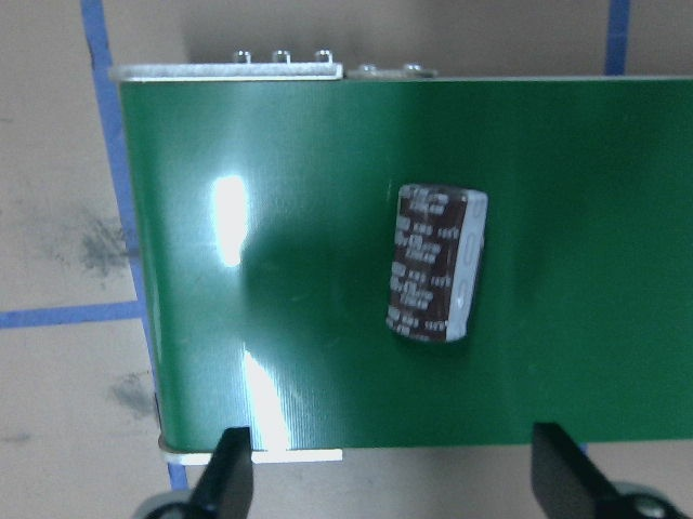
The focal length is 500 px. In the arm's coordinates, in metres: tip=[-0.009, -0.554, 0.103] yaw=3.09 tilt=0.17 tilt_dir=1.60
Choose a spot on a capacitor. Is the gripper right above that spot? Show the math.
Capacitor: pixel (436, 264)
Where the gripper would land: (377, 366)
Error right in the picture ≈ 0.021 m
Error up in the picture ≈ 0.048 m
Picture right, in the arm's axes = (cos(yaw), sin(yaw)) = (cos(3.09), sin(3.09)) = (-0.999, 0.052)
Picture up, in the arm's axes = (-sin(yaw), cos(yaw)) = (-0.052, -0.999)
Move = error right × picture right + error up × picture up = 0.021 × (-0.999, 0.052) + 0.048 × (-0.052, -0.999) = (-0.023, -0.047) m
New position = tip + move = (-0.009, -0.554) + (-0.023, -0.047) = (-0.032, -0.601) m
Length of the move = √((-0.023)² + (-0.047)²) = 0.052 m
Lined up (within 0.02 m)? 0.052 ≥ 0.02, so no
